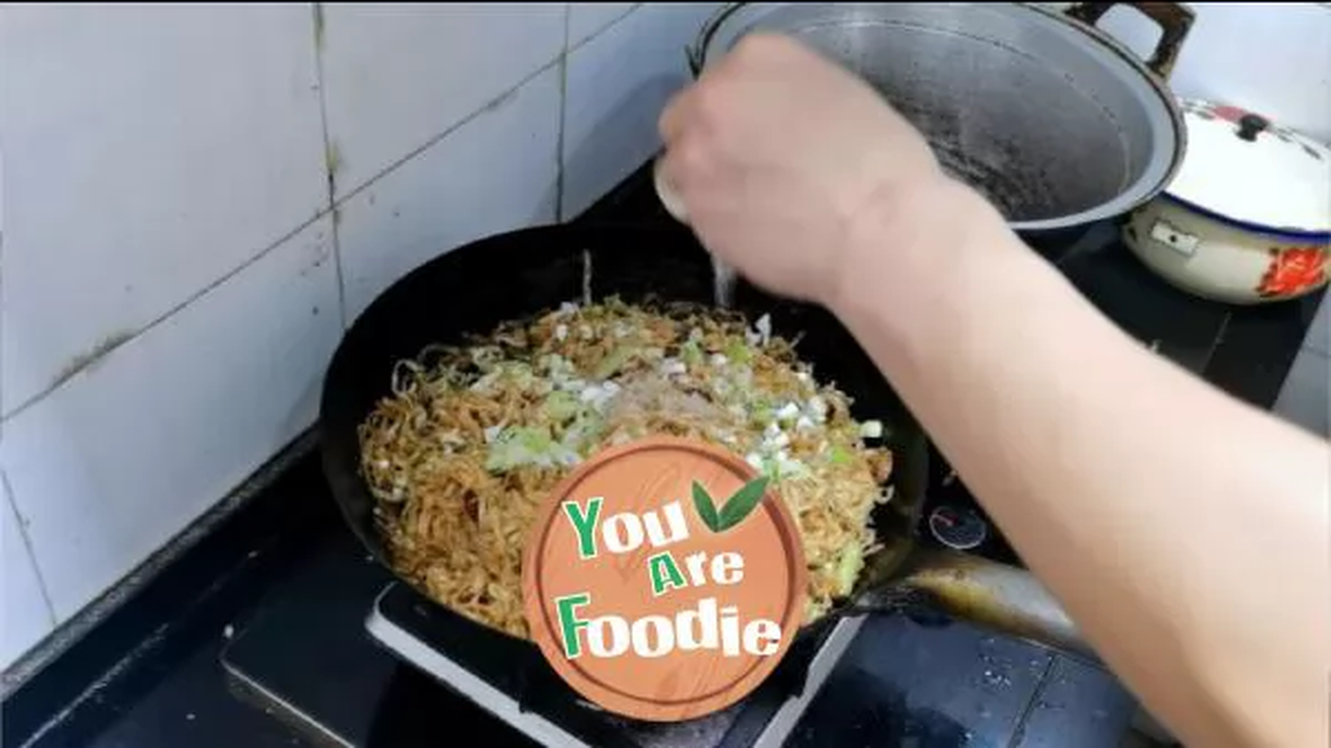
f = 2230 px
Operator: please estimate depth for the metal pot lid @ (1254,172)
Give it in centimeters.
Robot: 152.2 centimeters
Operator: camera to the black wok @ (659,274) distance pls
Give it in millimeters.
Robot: 1421 millimeters
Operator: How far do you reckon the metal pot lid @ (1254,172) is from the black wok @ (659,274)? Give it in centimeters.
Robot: 42.3 centimeters
